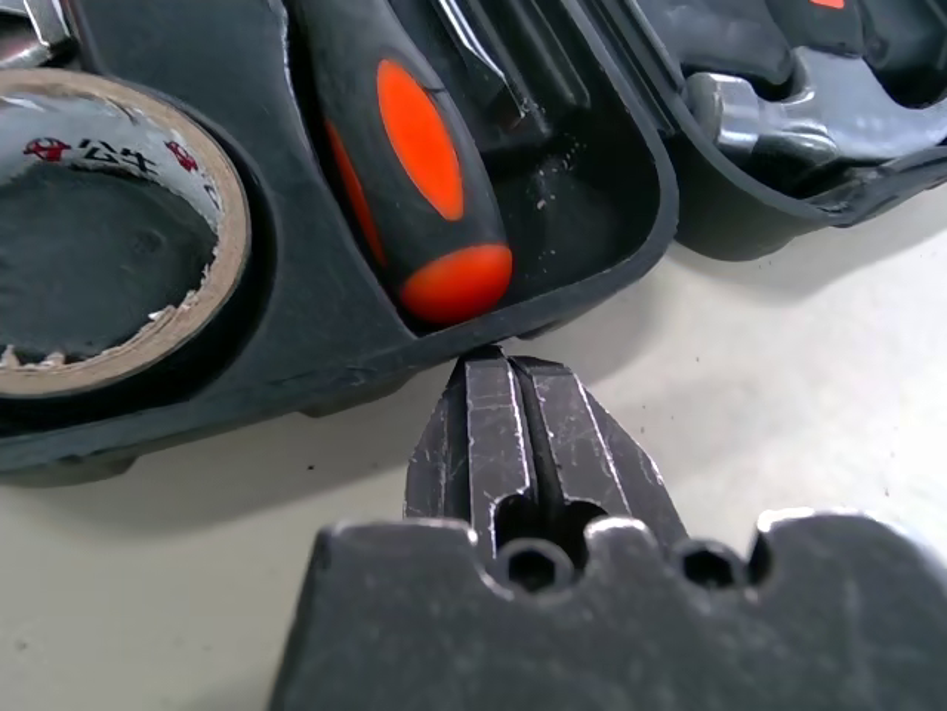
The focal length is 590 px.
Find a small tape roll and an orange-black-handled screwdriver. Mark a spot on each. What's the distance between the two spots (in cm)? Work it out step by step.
Small tape roll: pixel (56, 114), depth ≈ 9.9 cm
Orange-black-handled screwdriver: pixel (412, 171), depth ≈ 10.6 cm
Offset across the image ≈ 6.0 cm
Depth offset = 10.6 - 9.9 = 0.7 cm
Distance = √(offset across the image² + depth offset²) = √(6.0² + 0.7²) = 6.0 cm
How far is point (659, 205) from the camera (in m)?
0.12
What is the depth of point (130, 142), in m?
0.10
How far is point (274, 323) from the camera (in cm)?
9.0
